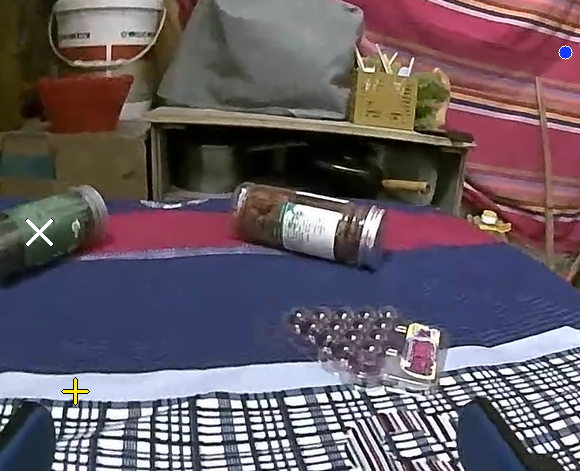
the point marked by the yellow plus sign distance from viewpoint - 251 millimetres
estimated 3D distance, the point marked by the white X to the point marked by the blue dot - 1795 millimetres
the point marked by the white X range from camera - 378 millimetres
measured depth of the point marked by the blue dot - 1507 millimetres
